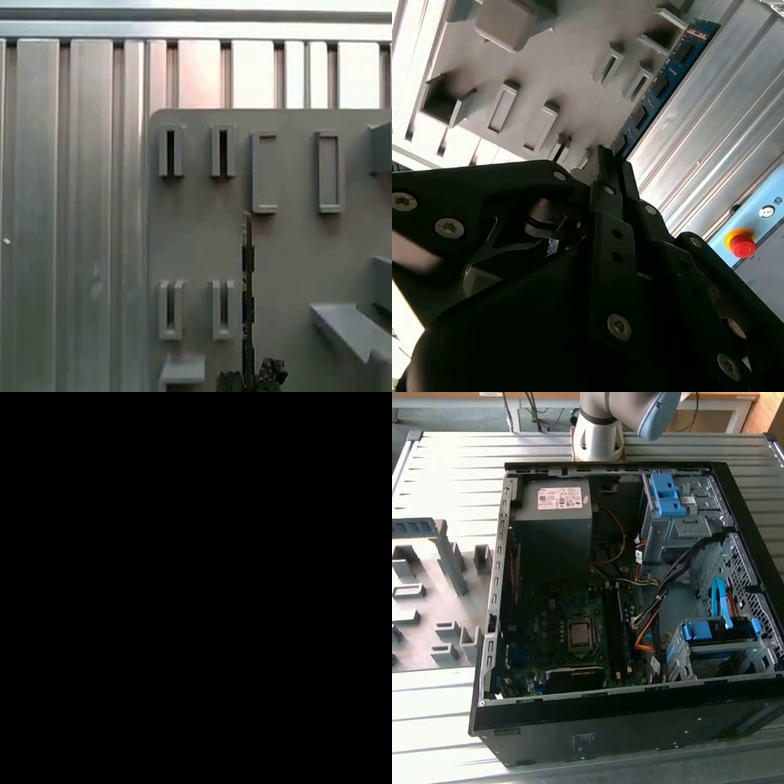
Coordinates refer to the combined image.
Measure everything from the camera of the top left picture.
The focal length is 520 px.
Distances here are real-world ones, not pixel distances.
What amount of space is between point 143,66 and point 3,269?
179 mm

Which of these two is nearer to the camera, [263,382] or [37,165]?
[263,382]

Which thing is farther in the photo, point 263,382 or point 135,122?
point 135,122

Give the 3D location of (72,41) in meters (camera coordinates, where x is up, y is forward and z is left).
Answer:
(0.115, 0.380, 0.092)

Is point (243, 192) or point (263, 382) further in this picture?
point (243, 192)

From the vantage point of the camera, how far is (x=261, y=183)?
0.360 m

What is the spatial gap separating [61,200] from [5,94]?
0.089 m

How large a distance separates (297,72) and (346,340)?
194 mm

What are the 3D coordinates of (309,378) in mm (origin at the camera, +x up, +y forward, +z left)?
(-131, 370, -82)

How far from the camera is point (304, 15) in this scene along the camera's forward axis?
1.239 ft

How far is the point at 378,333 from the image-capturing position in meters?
0.296

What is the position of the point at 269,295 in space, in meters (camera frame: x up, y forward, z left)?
(-0.071, 0.369, -0.053)

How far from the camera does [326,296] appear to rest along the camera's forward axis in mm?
369

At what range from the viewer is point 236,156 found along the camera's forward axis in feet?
1.209

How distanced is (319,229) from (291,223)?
21 millimetres

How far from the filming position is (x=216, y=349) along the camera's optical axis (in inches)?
14.55

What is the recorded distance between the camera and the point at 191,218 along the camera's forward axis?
14.60 inches

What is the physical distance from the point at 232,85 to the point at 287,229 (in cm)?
11.3

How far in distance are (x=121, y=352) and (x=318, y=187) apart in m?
0.185

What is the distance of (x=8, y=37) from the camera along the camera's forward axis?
1.242ft

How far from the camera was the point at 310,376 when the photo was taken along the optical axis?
37.0 cm
